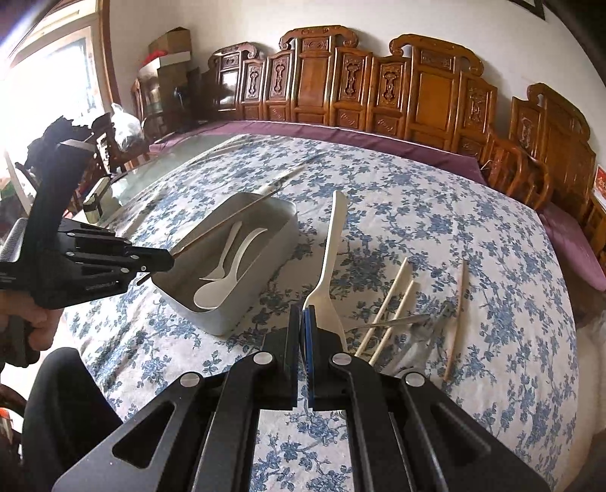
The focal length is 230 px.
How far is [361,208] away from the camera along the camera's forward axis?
16.02 inches

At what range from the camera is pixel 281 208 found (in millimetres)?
344

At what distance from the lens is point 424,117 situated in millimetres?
922

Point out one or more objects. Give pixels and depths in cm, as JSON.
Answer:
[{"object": "metal spoon", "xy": [394, 323], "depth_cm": 24.5}]

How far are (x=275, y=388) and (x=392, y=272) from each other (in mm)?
271

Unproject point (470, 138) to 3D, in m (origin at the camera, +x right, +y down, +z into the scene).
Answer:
(0.856, -0.596, 0.841)

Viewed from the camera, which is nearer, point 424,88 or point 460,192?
point 460,192

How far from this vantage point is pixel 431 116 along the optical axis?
2.953 feet

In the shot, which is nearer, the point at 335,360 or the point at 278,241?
the point at 335,360

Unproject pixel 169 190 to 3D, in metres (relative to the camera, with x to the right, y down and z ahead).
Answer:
(-0.336, -0.166, 0.507)

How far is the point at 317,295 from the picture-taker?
0.456ft

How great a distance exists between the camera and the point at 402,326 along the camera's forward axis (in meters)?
0.25

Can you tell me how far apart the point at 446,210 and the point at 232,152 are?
605 millimetres

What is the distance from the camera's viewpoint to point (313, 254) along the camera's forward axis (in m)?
0.33

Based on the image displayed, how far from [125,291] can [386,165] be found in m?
0.59

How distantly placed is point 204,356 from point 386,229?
1.059 ft

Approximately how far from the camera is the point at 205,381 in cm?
6.7

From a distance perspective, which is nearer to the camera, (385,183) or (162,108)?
(385,183)
